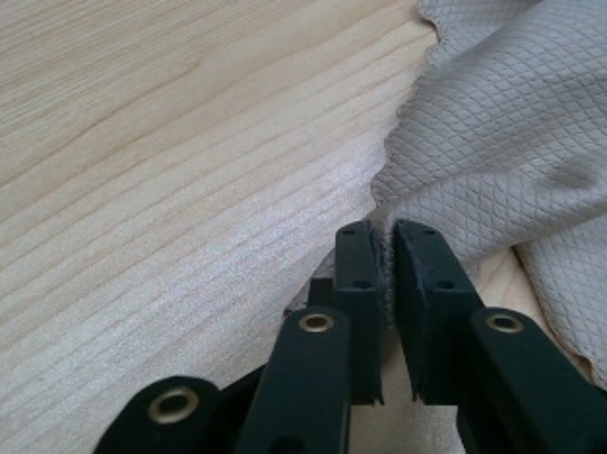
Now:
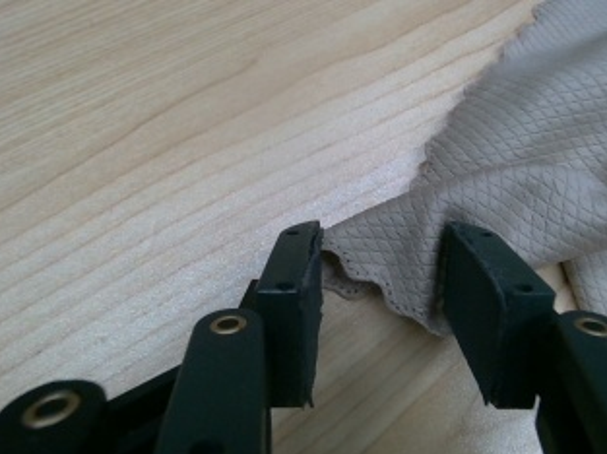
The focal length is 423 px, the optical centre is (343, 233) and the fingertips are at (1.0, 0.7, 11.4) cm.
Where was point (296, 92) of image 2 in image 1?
[240, 89]
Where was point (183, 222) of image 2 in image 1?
[132, 221]
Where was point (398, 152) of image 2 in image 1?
[344, 139]
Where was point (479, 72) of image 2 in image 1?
[419, 59]
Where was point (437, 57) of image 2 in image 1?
[377, 48]
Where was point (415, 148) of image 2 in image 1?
[361, 135]
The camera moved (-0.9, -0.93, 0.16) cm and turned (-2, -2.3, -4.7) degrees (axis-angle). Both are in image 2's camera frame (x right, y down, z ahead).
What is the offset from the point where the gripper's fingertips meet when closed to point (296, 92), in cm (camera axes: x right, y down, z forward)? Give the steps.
In image 1: (240, 89)
Lens distortion: small
Corrected for the turn = (240, 89) rotated by (2, 2.3, 4.7) degrees = (269, 66)
Parallax in x = 269 − 296 = -27 px
Pixels from centre = 269 − 343 = -74 px
Depth = (focal length × move right − pixels from centre × move ahead) / parallax = (423 × (-0.9) − (-74) × 0.16) / (-27) = (-380.7 − (-11.84)) / (-27) = -368.86 / (-27) = 13.7 cm
Right of the camera = (x − centre x) × depth / focal length = (296 − 343) × 13.7 / 423 = -1.5 cm
Down from the camera = (y − centre y) × depth / focal length = (92 − 233) × 13.7 / 423 = -4.6 cm
From the fingertips = (right, down, depth) − fingertips = (-1.5, -4.6, 13.7) − (1.0, 0.7, 11.4) = (-2.5, -5.3, 2.3) cm
Would closing now pinch that exact spot? no
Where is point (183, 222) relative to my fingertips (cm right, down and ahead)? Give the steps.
In image 1: (132, 221)
Lens distortion: small
Corrected for the turn = (132, 221) rotated by (2, 2.3, 4.7) degrees = (155, 190)
Parallax in y = 190 − 222 = -32 px
Pixels from centre = 190 − 233 = -43 px
Depth = (focal length × move down − pixels from centre × move ahead) / parallax = (423 × (-0.93) − (-43) × 0.16) / (-32) = (-393.39 − (-6.88)) / (-32) = -386.51 / (-32) = 12.1 cm
Right of the camera = (x − centre x) × depth / focal length = (183 − 343) × 12.1 / 423 = -4.6 cm
Down from the camera = (y − centre y) × depth / focal length = (222 − 233) × 12.1 / 423 = -0.3 cm
From the fingertips = (right, down, depth) − fingertips = (-4.6, -0.3, 12.1) − (1.0, 0.7, 11.4) = (-5.6, -1.0, 0.7) cm
Would closing now pinch that exact spot? no
